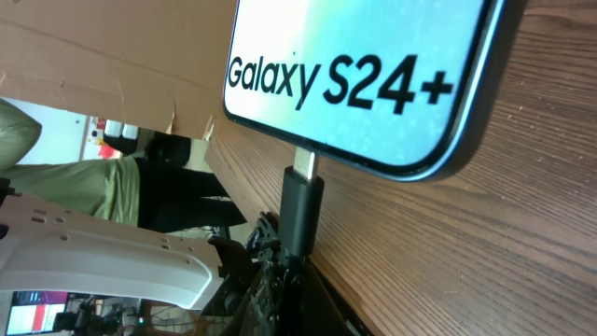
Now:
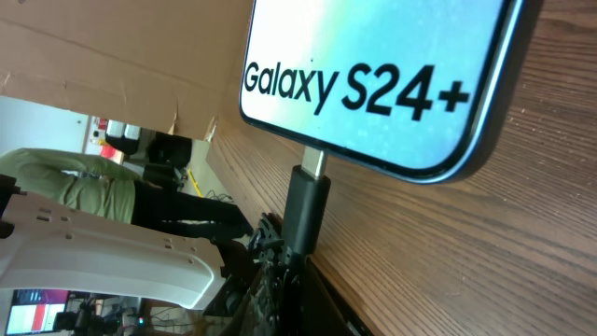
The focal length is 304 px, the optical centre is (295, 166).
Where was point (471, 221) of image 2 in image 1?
[469, 219]
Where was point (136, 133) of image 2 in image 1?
[134, 132]
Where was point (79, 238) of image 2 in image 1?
[75, 239]
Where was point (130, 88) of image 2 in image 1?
[127, 87]
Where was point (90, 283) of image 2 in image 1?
[86, 284]
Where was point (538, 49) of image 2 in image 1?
[536, 45]
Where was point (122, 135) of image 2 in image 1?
[120, 135]
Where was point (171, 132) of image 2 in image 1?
[169, 131]
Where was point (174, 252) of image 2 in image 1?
[172, 252]
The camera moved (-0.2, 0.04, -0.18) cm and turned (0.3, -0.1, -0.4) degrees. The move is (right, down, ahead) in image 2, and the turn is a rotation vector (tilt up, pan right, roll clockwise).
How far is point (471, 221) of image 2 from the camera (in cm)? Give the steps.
In image 1: (469, 219)
Lens distortion: small
Without the rotation = (469, 219) rotated by (-0.3, 0.1, 0.4) degrees = (469, 222)
Disparity in x = 469 − 471 = -2 px, too small to triangulate
Depth ≈ 28.7 cm
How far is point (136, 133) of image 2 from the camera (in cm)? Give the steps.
In image 1: (134, 132)
Lens distortion: small
Without the rotation = (134, 132) rotated by (-0.3, 0.1, 0.4) degrees = (135, 133)
Disparity in x = 135 − 136 = -1 px, too small to triangulate
Depth ≈ 118.9 cm
